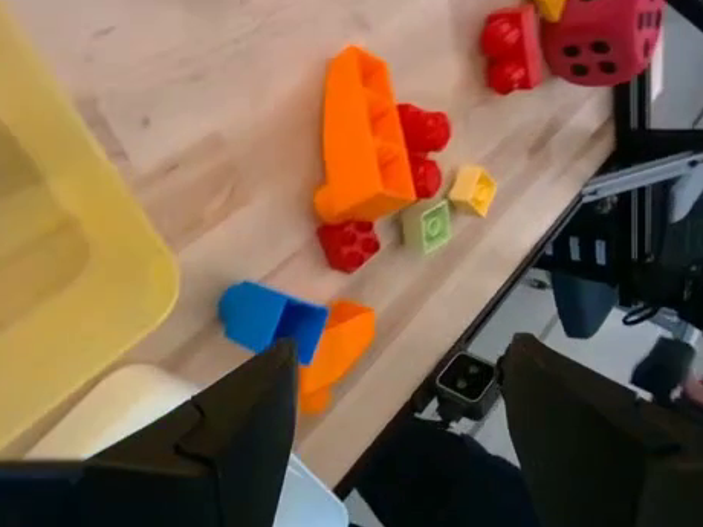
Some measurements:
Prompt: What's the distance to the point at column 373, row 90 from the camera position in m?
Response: 0.303 m.

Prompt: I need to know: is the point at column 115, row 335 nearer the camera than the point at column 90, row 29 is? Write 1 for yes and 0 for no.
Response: 1

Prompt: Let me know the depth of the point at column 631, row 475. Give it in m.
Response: 0.063 m.

